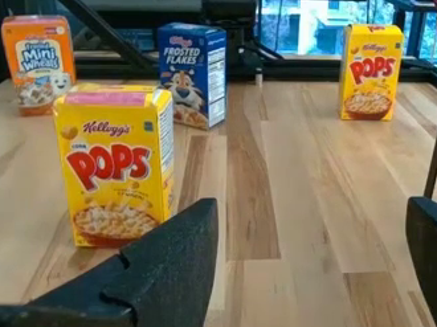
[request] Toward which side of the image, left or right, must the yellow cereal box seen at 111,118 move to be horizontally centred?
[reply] right
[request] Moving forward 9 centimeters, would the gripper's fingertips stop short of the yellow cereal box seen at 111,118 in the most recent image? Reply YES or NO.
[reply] YES
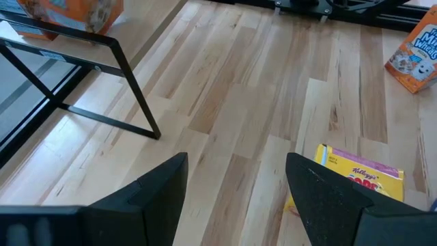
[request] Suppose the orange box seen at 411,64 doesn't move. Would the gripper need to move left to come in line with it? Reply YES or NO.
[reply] NO
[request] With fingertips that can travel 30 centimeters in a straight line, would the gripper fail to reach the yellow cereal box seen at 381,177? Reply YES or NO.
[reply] NO
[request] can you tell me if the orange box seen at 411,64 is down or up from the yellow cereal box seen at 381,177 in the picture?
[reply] up
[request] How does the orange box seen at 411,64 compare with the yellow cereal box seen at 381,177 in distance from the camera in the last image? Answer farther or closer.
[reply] farther
